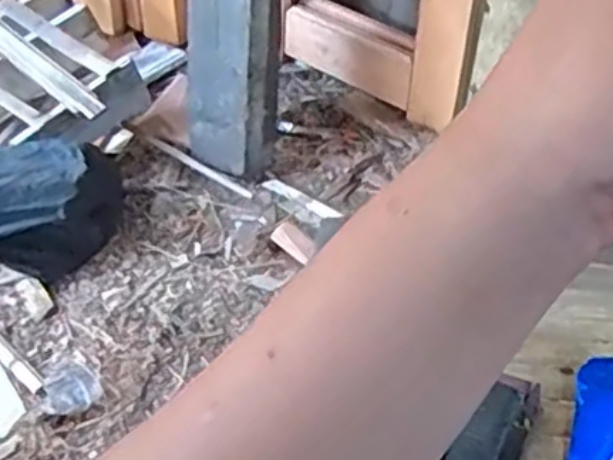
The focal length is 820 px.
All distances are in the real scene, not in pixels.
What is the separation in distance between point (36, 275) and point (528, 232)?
954 mm

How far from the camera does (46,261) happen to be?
1070 mm

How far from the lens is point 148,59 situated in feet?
4.611

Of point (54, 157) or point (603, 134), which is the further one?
point (54, 157)

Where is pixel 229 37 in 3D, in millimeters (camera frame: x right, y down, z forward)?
(-100, -254, 1084)

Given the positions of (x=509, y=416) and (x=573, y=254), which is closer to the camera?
(x=573, y=254)

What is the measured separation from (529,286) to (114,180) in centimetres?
99.7

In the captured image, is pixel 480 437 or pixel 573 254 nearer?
pixel 573 254

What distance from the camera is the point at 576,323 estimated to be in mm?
506

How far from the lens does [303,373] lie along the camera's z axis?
0.208m

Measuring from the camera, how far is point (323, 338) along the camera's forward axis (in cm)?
20.6

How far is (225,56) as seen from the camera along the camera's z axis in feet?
3.604

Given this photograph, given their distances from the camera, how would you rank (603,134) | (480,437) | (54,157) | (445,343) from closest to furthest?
(603,134) < (445,343) < (480,437) < (54,157)

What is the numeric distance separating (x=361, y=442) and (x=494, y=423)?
9.64 inches

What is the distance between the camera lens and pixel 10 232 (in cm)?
104.5

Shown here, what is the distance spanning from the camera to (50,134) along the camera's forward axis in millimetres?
1156

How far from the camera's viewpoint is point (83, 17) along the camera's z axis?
129.6cm

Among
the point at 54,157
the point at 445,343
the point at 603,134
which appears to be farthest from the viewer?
the point at 54,157

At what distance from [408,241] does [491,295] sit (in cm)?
2.6

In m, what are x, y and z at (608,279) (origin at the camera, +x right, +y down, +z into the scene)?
(0.197, 0.033, 0.521)

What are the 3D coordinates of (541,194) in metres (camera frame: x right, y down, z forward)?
(0.056, -0.008, 0.190)

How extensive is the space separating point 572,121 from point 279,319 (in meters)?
0.088

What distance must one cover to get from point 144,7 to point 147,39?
0.053 meters
